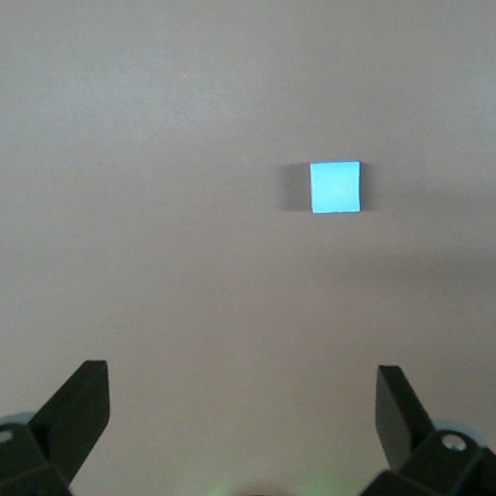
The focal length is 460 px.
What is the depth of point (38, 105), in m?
0.625
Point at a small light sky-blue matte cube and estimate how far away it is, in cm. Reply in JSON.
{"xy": [334, 181], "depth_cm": 56.0}
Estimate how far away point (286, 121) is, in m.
0.610
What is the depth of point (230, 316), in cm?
66.2
